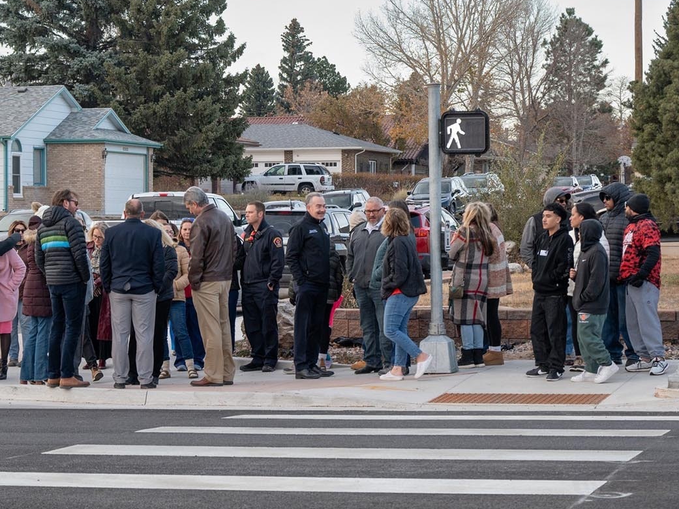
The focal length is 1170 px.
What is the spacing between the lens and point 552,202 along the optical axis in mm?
12433

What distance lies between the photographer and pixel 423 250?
70.8 ft

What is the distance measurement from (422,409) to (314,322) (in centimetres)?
237

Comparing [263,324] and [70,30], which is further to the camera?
[70,30]

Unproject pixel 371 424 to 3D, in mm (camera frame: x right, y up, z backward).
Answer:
(276, -1470, -10070)

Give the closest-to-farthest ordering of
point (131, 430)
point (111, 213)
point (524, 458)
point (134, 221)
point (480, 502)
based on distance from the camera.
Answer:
point (480, 502) → point (524, 458) → point (131, 430) → point (134, 221) → point (111, 213)

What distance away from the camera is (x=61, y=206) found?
469 inches

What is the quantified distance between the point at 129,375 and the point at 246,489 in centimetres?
542

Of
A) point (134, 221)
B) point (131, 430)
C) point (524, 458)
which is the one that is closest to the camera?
point (524, 458)

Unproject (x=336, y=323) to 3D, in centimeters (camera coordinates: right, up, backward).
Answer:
(-4, -92, -1558)

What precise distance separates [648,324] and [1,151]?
108 ft

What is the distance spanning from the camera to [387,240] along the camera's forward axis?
12.7m

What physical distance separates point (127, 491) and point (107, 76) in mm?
45483

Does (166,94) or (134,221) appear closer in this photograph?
(134,221)

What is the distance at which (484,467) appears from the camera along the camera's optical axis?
310 inches

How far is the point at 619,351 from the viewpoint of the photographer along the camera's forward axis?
13.1 meters

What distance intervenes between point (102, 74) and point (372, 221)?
41.1m

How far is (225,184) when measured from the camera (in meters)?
64.3

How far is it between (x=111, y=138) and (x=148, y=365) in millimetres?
33263

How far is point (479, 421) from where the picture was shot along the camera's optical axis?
10083 millimetres

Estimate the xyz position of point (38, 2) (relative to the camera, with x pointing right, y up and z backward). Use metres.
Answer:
(-13.53, 11.31, -52.16)

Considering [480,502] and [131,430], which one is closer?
[480,502]

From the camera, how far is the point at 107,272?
12.0 metres
